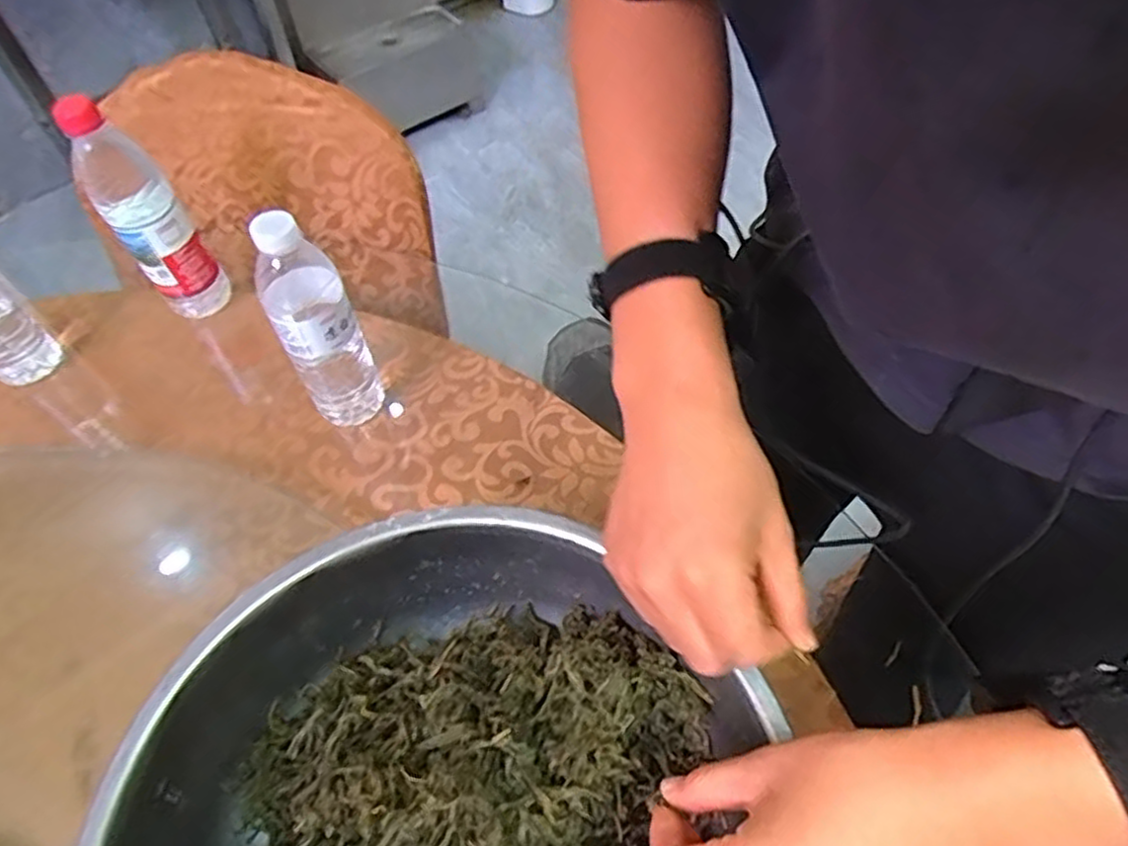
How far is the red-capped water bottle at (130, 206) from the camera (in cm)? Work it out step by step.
Opposite edges: (57, 98), (220, 310)
Real span ≈ 25.1 cm
Apparent span = √((220 - 57)² + (310 - 98)²) = 267 px
Focal length ≈ 700 px
Distance = focal length · real span / apparent span = 700 · 25.1 / 267 = 65.8 cm
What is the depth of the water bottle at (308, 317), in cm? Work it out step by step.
Opposite edges: (261, 212), (366, 422)
Real span ≈ 19.5 cm
Apparent span = √((366 - 261)² + (422 - 212)²) = 235 px
Distance = focal length · real span / apparent span = 700 · 19.5 / 235 = 58.1 cm
